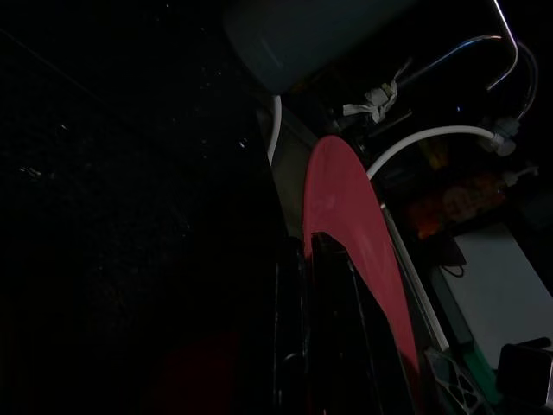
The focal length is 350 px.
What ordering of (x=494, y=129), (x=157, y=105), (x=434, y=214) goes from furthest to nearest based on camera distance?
(x=434, y=214) > (x=494, y=129) > (x=157, y=105)

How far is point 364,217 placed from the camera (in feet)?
0.792

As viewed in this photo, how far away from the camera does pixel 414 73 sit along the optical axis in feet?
1.867

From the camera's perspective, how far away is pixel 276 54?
1.274 feet

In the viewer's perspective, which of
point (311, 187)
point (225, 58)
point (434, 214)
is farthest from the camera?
point (434, 214)

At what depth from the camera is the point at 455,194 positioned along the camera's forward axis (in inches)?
30.92

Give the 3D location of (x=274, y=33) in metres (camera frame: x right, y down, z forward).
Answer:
(-0.004, -0.182, 0.375)

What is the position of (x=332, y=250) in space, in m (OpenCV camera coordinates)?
(0.014, 0.012, 0.091)

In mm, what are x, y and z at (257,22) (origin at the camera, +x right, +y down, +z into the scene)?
(-21, -194, 376)

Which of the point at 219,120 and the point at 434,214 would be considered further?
the point at 434,214

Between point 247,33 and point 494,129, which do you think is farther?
point 494,129

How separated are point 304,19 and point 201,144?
0.665 ft

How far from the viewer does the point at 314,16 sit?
1.185 ft

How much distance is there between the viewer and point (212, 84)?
0.309 meters

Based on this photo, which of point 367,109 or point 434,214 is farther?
point 434,214

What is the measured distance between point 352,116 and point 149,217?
49.2cm

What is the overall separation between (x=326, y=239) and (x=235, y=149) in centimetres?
18.8

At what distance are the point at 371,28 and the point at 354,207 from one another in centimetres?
25.0

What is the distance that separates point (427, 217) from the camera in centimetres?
81.3

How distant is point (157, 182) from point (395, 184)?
0.676m

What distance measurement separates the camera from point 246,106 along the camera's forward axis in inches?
12.78

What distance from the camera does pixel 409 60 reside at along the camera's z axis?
573 mm

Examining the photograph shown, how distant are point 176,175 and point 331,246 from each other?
140 mm
